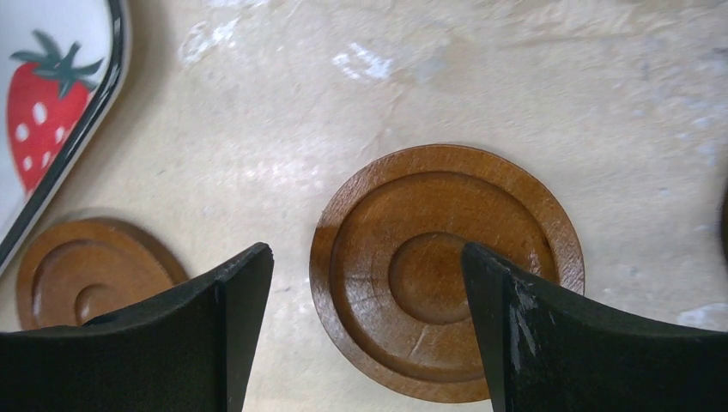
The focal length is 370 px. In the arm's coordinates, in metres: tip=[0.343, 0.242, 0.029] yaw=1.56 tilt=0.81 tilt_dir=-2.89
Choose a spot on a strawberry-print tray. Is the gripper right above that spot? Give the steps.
Strawberry-print tray: at (64, 36)
Where the gripper would land: (372, 245)
Offset right in the image ≈ -0.147 m
Offset up in the image ≈ 0.095 m
Image right, in the arm's axes = (cos(yaw), sin(yaw)) = (cos(1.56), sin(1.56)) = (0.011, 1.000)
Image up, in the arm's axes = (-sin(yaw), cos(yaw)) = (-1.000, 0.011)
Move = offset right * image right + offset up * image up = -0.147 * (0.011, 1.000) + 0.095 * (-1.000, 0.011) = (-0.097, -0.146) m
Target = tip + move = (0.343, 0.242) + (-0.097, -0.146) = (0.246, 0.096) m
Distance to move = sqrt((-0.097)^2 + (-0.146)^2) = 0.175 m
Lined up (within 0.02 m)? 0.175 >= 0.02, so no
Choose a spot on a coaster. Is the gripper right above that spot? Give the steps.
Coaster: at (440, 196)
Where the gripper would land: (372, 245)
Offset right in the image ≈ 0.029 m
Offset up in the image ≈ 0.021 m
Image right, in the arm's axes = (cos(yaw), sin(yaw)) = (cos(1.56), sin(1.56)) = (0.011, 1.000)
Image up, in the arm's axes = (-sin(yaw), cos(yaw)) = (-1.000, 0.011)
Move = offset right * image right + offset up * image up = 0.029 * (0.011, 1.000) + 0.021 * (-1.000, 0.011) = (-0.021, 0.029) m
Target = tip + move = (0.343, 0.242) + (-0.021, 0.029) = (0.322, 0.271) m
Distance to move = sqrt((-0.021)^2 + 0.029^2) = 0.036 m
Lined up (within 0.02 m)? 0.036 >= 0.02, so no
